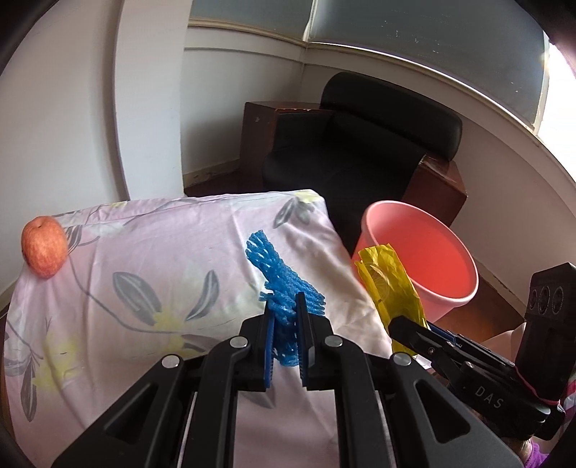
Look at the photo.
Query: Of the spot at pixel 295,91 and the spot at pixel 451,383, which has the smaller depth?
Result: the spot at pixel 451,383
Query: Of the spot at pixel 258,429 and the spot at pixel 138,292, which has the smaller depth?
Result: the spot at pixel 258,429
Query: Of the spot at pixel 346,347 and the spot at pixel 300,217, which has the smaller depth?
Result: the spot at pixel 346,347
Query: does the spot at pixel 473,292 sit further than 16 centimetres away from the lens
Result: yes
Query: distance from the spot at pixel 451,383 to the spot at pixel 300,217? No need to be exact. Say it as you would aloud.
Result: twenty-eight centimetres
